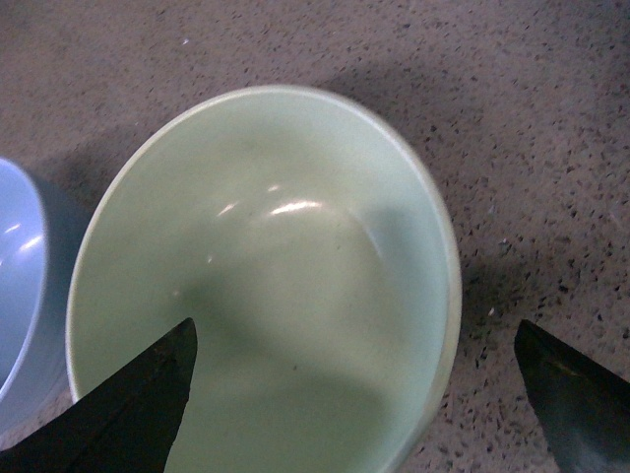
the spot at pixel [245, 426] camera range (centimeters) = 14.6
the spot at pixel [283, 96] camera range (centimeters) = 11.3
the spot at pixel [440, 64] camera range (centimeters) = 16.2
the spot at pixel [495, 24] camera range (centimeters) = 15.7
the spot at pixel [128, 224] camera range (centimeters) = 14.3
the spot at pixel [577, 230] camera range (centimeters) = 13.0
